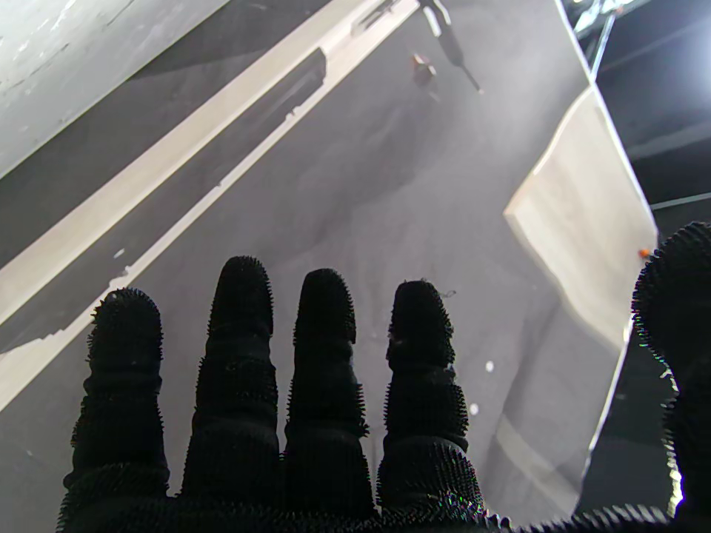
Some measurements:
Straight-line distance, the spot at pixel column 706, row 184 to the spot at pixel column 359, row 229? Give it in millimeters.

3463 millimeters

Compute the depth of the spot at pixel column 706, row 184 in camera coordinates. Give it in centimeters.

307.0 centimeters

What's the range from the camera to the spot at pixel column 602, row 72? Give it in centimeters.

346.9 centimeters

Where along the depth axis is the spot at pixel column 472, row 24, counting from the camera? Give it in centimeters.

86.6 centimeters

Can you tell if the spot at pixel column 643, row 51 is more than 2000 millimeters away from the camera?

Yes

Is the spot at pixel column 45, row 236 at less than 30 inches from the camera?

Yes

